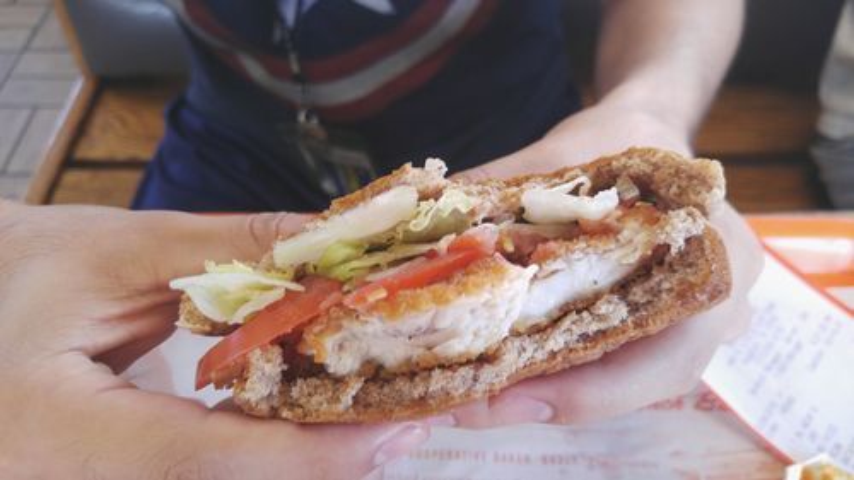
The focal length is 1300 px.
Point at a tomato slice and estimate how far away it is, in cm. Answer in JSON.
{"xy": [427, 269], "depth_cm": 28.0}
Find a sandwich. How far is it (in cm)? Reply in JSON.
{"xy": [458, 287], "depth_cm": 27.3}
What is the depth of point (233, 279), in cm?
28.8
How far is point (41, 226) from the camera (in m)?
0.325
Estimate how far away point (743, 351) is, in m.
0.372
